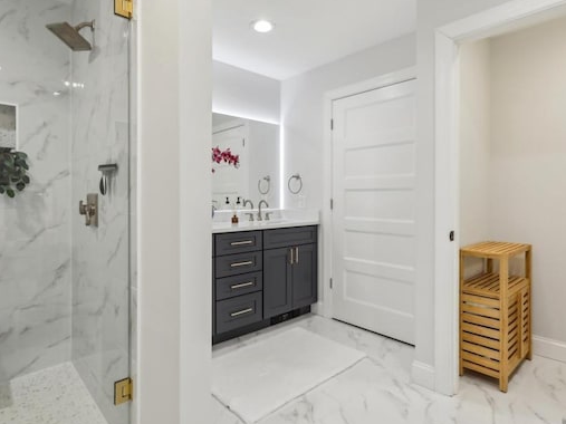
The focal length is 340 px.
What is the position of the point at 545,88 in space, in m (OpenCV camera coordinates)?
(1.95, -0.92, 2.58)

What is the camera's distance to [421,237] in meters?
2.17

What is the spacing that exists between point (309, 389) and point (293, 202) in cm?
200

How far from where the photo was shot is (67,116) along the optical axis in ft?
6.71

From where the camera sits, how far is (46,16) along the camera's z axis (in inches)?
75.6

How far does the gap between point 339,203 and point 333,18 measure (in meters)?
1.57

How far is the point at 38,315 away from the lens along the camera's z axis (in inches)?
80.8

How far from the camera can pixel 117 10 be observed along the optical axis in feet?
4.64

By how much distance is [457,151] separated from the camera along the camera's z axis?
81.1 inches

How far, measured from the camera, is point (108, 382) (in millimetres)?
1597

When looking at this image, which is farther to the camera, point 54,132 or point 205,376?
point 54,132

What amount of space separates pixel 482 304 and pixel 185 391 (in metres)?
1.87

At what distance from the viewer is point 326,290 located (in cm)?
342

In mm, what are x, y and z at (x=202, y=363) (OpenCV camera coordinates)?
(-287, 538, 1207)

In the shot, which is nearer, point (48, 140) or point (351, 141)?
point (48, 140)

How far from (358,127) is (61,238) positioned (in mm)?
2501

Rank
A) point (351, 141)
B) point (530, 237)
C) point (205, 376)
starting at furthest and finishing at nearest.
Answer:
1. point (351, 141)
2. point (530, 237)
3. point (205, 376)

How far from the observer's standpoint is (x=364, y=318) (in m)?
3.14

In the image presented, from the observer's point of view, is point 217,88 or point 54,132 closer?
point 54,132

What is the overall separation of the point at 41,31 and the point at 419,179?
7.89 feet

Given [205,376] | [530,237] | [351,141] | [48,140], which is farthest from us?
[351,141]

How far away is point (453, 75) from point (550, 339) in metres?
2.07

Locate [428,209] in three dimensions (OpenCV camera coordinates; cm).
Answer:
(90, -2, 213)
